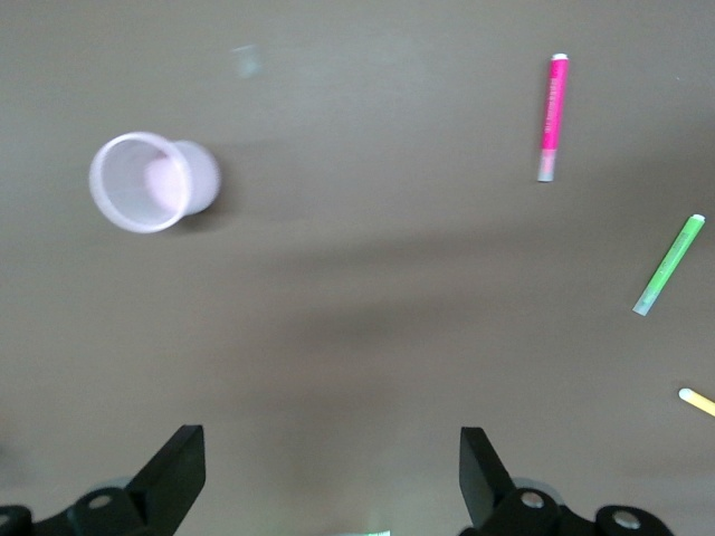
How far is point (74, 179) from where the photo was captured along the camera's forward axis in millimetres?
484

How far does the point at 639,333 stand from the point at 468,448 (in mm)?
510

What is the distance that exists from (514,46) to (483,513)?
0.457 m

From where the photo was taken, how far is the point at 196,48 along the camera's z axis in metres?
0.443

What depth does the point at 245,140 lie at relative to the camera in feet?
1.543

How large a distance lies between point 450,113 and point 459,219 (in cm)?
11.6

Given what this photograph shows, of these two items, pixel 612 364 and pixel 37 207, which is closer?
pixel 37 207

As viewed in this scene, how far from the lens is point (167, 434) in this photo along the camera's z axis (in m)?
0.588

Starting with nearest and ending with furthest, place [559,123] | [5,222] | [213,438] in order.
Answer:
[559,123] → [5,222] → [213,438]

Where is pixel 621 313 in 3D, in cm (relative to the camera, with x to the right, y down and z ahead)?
(32.1, 5.0, 52.9)

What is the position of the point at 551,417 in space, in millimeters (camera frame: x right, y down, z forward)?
(252, 191, 570)

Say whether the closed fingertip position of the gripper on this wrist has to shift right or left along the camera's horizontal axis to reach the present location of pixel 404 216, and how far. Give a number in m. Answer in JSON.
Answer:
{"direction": "right", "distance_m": 0.060}

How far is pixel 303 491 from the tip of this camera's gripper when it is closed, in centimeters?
52.1

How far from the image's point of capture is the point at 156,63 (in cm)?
44.7

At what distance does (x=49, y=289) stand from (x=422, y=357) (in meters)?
0.468

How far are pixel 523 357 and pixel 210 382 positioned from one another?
1.326 ft

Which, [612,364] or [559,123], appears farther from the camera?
[612,364]

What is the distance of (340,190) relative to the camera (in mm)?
486

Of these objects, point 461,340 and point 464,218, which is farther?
point 461,340

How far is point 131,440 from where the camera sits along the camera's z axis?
59.2cm

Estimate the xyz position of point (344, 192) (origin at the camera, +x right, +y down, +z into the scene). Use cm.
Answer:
(-1.8, -9.0, 48.7)

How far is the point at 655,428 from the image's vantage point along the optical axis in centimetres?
57.3

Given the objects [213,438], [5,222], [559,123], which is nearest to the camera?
[559,123]

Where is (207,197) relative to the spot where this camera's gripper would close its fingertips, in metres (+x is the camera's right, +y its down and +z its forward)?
(-0.153, -0.143, 0.295)

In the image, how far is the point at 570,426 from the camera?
574mm

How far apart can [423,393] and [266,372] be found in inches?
8.11

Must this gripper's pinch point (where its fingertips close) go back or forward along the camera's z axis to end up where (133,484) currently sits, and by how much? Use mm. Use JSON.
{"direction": "back", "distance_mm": 48}
